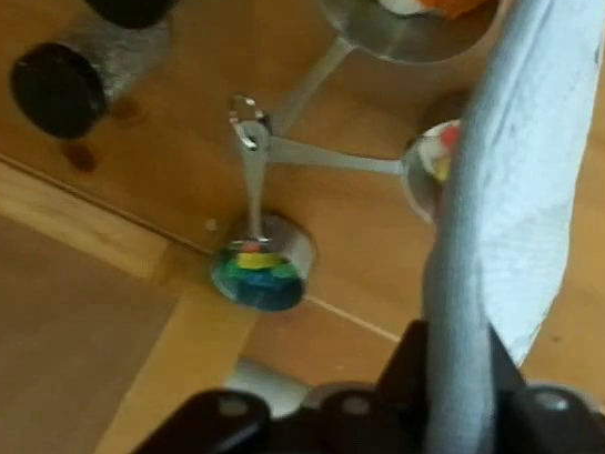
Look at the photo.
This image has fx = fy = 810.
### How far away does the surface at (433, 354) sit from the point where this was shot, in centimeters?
13.6 centimeters

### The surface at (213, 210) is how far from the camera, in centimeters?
51.9 centimeters

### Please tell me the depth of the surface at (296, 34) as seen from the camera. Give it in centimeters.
42.6 centimeters

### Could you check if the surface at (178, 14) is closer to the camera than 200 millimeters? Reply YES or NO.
NO

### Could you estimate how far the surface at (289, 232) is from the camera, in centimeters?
50.0 centimeters

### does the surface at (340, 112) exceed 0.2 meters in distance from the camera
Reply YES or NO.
YES

